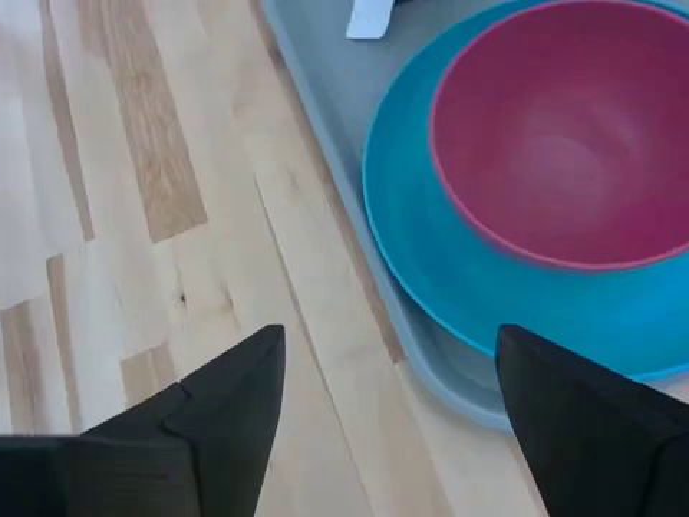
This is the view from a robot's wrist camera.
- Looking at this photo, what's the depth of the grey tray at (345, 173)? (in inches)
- 12.3 in
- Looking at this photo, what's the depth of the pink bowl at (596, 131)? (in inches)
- 11.3 in
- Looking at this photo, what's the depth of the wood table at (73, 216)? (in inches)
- 14.5 in
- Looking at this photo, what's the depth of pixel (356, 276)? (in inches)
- 12.3 in
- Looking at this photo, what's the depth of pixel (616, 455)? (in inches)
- 2.6 in
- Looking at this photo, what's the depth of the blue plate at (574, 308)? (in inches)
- 11.0 in
